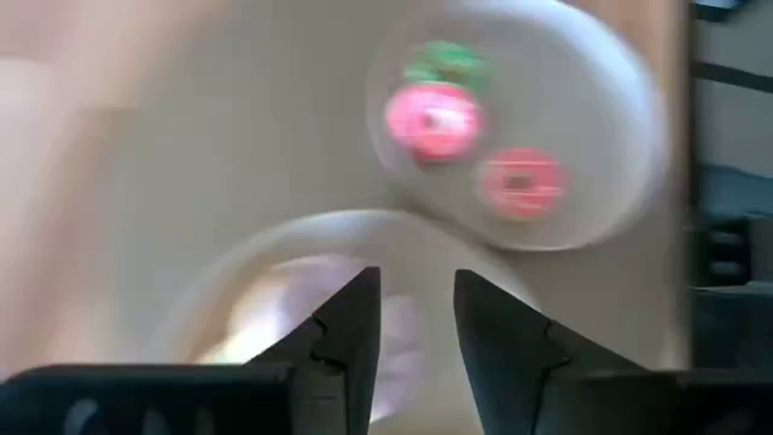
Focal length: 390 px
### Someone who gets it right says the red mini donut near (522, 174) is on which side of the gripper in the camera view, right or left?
right

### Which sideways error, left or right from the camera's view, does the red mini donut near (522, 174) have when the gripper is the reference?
right

